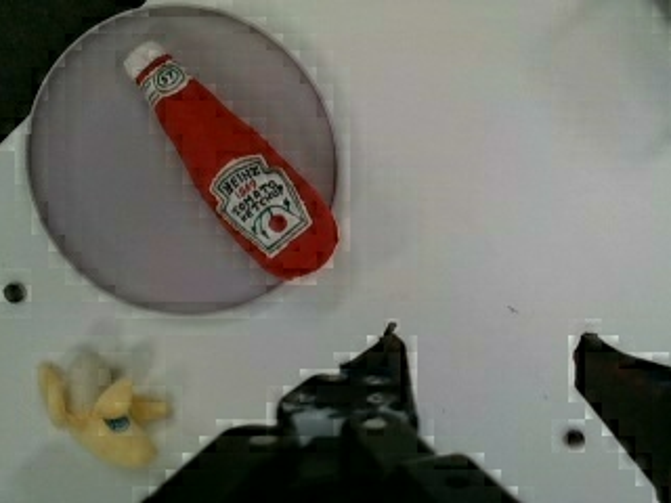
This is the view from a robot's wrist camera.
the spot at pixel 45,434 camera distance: 539mm
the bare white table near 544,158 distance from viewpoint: 523mm
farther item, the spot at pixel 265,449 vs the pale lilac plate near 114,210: The pale lilac plate near 114,210
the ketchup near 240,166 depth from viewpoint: 461mm
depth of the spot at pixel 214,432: 532mm
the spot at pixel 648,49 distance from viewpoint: 511mm
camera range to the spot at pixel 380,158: 519mm
